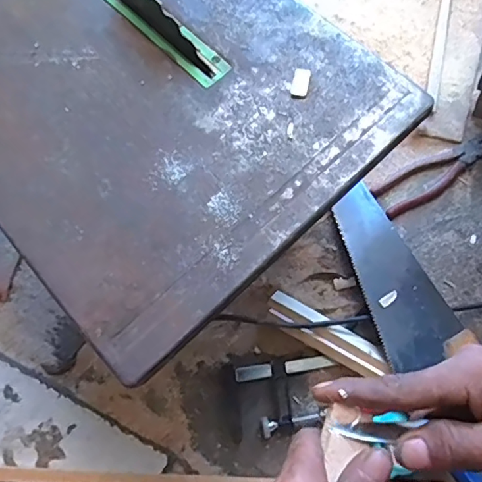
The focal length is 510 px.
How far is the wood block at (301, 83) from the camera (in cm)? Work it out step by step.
Edge pixels: (303, 68), (297, 98)
Actual span ≈ 2.7 cm
Span in pixels = √((303 - 297)² + (98 - 68)²) = 31 px
Depth = focal length · actual span / span in pixels = 510 · 2.7 / 31 = 44.4 cm
